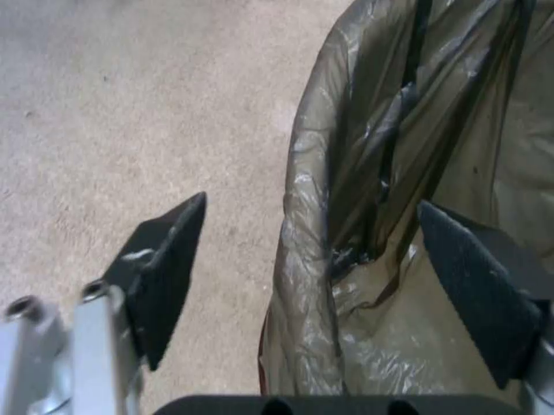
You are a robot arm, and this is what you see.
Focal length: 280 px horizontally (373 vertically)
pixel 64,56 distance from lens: 42.0 cm
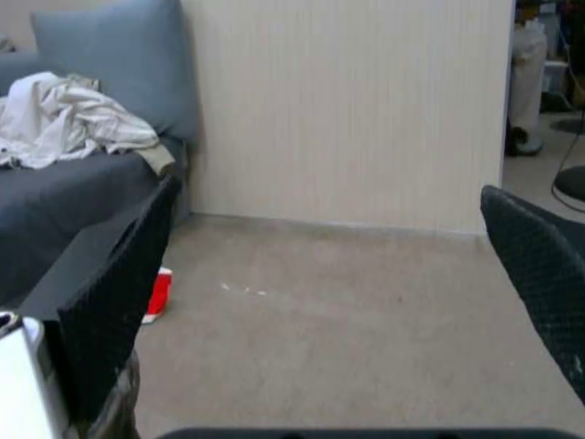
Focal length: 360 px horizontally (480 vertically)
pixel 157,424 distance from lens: 70.8 cm
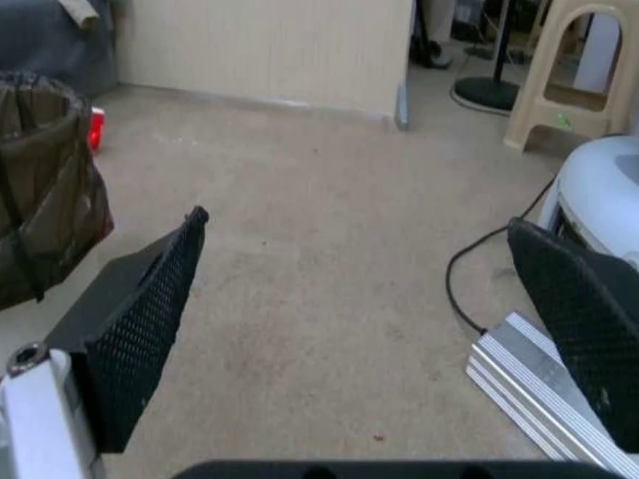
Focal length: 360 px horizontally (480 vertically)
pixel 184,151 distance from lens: 109.6 cm
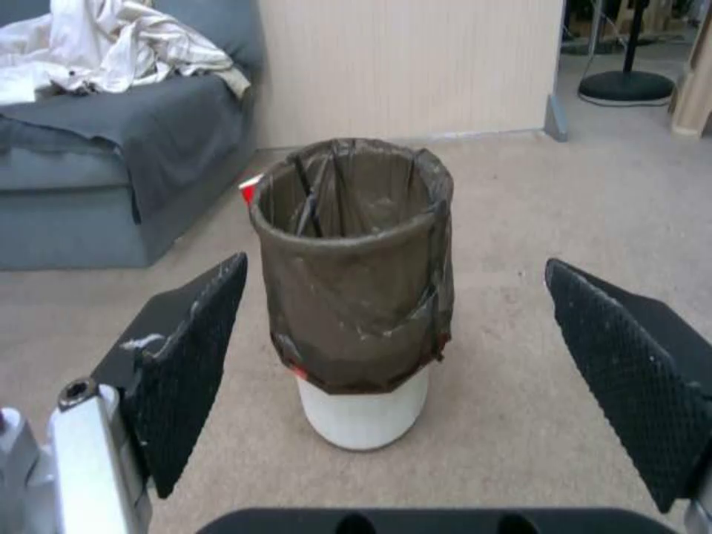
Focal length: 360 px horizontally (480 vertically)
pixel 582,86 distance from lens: 178.0 cm
